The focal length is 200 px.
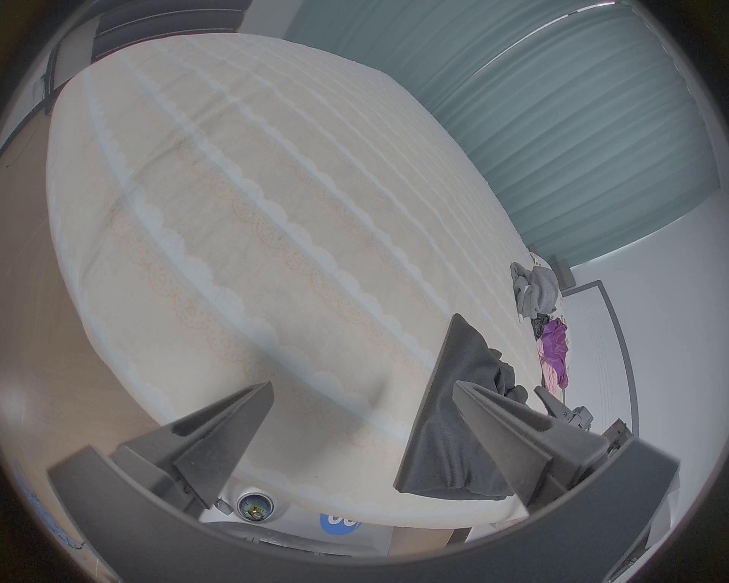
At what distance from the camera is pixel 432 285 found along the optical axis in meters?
0.240

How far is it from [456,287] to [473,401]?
230mm

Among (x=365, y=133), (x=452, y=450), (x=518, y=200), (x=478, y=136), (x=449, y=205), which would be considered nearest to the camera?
(x=452, y=450)

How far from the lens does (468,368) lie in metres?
0.194

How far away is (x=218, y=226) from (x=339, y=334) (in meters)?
0.120

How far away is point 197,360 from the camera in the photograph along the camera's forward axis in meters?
0.089

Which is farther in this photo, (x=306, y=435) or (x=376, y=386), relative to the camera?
(x=376, y=386)

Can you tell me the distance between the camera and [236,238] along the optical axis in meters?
0.123

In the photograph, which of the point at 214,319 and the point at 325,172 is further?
the point at 325,172

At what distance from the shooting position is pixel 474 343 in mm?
207

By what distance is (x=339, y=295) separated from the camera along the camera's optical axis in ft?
0.520

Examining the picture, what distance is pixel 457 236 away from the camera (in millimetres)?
341

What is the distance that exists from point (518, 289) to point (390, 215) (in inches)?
18.72

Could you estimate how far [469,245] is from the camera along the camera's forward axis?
0.365m

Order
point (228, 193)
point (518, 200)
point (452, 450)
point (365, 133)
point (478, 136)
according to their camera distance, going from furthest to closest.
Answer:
1. point (518, 200)
2. point (478, 136)
3. point (365, 133)
4. point (452, 450)
5. point (228, 193)

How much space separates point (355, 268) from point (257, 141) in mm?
168

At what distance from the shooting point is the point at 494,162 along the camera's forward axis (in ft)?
3.629

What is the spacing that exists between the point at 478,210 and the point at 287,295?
2.014ft

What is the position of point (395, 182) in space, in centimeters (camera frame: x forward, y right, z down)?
(27.3, 4.8, -16.6)

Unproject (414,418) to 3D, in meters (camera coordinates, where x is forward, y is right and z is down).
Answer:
(0.161, 0.047, 0.118)

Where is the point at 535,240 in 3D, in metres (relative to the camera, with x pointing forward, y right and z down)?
(1.314, 1.466, -0.438)

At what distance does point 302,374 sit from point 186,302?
0.087 m

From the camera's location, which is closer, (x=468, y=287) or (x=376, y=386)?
(x=376, y=386)
